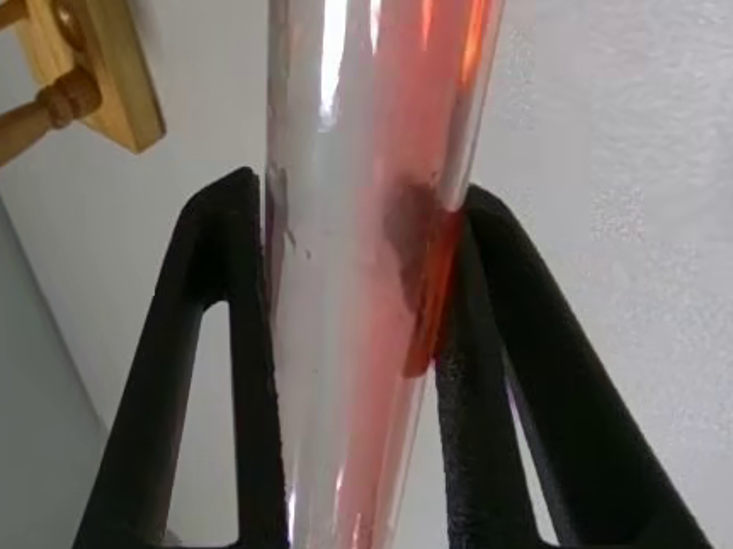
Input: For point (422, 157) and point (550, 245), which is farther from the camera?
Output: point (550, 245)
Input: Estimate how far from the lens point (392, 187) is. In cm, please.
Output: 10.9 centimeters
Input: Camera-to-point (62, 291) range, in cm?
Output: 60.8 centimeters
